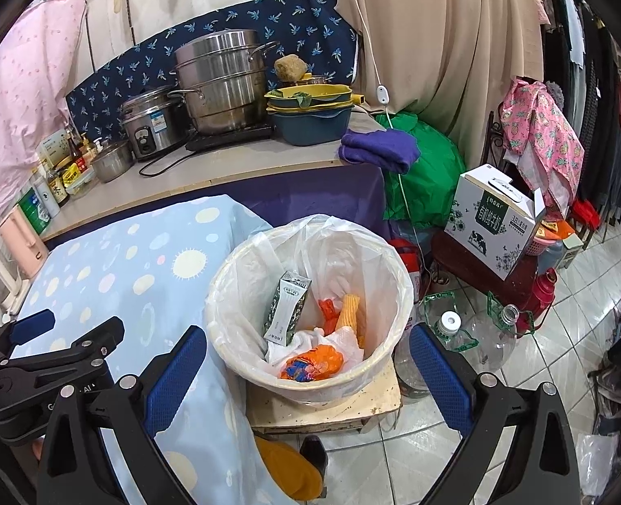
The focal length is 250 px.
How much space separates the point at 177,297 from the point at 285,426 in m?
0.306

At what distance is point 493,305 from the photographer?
0.578m

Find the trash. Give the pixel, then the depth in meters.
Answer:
(311, 363), 0.332 meters

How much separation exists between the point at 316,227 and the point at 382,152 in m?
0.264

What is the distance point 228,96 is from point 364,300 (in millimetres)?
642

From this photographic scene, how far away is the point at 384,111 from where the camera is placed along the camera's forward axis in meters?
0.835

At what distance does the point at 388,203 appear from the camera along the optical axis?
747mm

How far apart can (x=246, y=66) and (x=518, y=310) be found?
3.452 feet

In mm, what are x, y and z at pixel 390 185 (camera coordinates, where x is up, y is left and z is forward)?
(199, -237, 705)

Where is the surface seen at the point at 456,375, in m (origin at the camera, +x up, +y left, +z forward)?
(-0.042, -0.050, 0.068)

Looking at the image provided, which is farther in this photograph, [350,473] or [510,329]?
[350,473]

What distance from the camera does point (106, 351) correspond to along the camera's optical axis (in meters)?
0.105

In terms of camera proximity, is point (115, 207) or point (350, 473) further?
point (350, 473)

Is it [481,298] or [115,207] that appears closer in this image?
[115,207]

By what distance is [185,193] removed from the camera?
1.791 ft

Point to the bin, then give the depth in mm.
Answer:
[225, 351], 243 mm

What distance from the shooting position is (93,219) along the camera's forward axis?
536 millimetres

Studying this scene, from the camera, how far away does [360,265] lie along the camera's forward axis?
0.367 metres

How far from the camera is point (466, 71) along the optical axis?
2.081 ft
